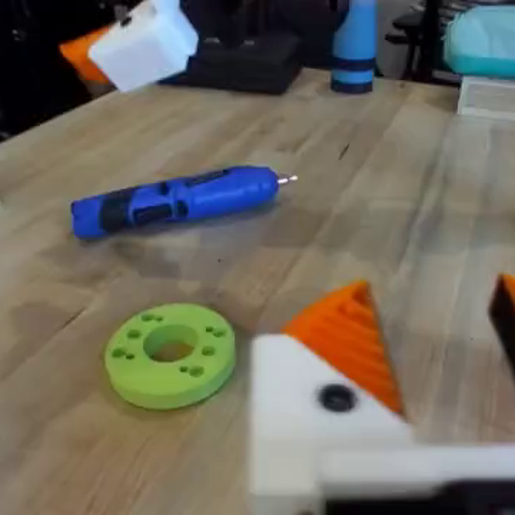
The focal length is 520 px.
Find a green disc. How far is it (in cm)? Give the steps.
Pixel: (169, 351)
Edge pixels: (105, 356), (233, 356)
Span in the image = 233 - 105 = 128 px
Real span ≈ 8.7 cm
Depth = focal length * real span / span in the image = 520 * 8.7 / 128 = 35.3 cm
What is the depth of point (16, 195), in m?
0.57
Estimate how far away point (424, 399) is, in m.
0.36
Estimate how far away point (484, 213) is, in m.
0.56
